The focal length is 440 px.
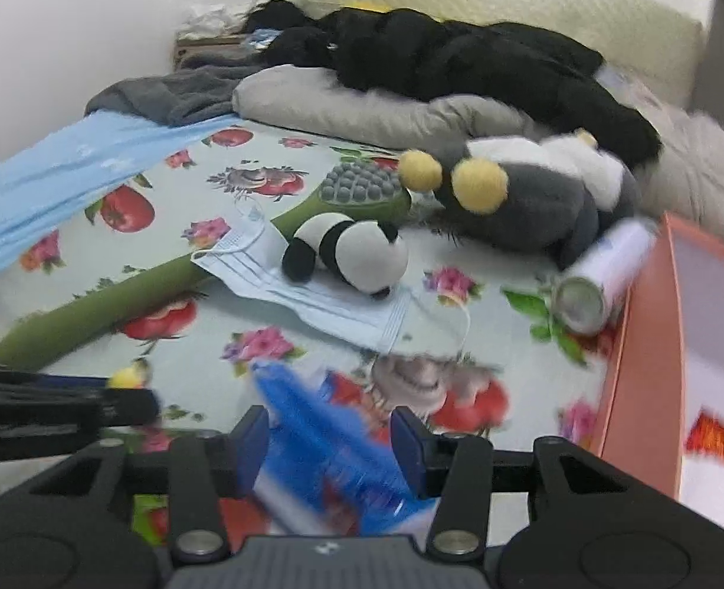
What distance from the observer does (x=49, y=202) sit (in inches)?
18.10

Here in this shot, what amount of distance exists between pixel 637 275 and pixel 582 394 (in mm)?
151

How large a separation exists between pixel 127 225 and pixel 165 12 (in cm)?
160.5

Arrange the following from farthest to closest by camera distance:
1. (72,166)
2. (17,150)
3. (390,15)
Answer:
(17,150)
(390,15)
(72,166)

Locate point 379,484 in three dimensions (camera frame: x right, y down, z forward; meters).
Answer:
(0.008, 0.079, 0.172)

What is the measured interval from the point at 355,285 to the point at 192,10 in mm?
1835

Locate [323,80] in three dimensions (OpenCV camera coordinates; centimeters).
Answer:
(-6.7, -40.4, 75.7)

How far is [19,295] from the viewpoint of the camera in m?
0.291

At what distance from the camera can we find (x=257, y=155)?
58.9cm

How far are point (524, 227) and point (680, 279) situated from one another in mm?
168

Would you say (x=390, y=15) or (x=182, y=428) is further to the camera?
(x=390, y=15)

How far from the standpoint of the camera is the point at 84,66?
1.186m

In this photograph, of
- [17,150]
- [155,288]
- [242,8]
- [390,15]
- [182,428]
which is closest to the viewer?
[182,428]

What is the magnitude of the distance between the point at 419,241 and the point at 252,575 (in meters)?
0.426

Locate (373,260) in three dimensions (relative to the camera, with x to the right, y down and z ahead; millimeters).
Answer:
(9, -27, 344)

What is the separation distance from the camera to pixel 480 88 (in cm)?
62.2

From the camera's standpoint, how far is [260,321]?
344mm

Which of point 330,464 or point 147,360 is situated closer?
point 330,464

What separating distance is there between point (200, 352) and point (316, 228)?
0.147 metres

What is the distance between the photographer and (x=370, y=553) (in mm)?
53

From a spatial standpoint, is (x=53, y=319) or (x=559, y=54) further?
(x=559, y=54)

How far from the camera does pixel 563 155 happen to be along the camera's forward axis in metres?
0.453

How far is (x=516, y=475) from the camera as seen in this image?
8.5 centimetres
